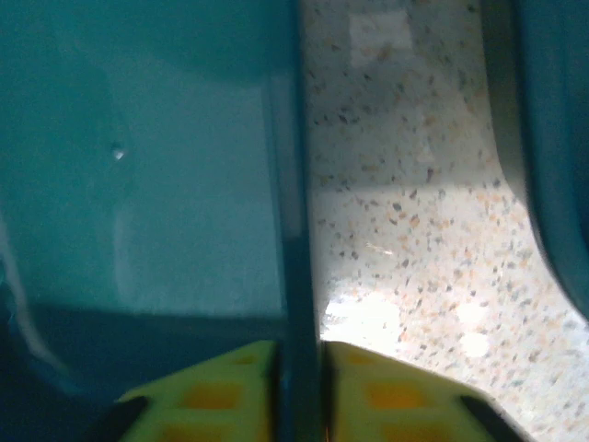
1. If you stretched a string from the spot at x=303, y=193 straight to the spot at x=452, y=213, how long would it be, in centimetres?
5.3 cm
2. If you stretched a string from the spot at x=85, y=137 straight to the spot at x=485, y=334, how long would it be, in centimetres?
17.1 cm
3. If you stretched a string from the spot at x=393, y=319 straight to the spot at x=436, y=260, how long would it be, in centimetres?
3.0 cm
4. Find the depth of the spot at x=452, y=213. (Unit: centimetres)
12.6 cm
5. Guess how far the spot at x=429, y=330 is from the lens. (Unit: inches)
5.6 in
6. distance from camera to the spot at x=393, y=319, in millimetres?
144 mm
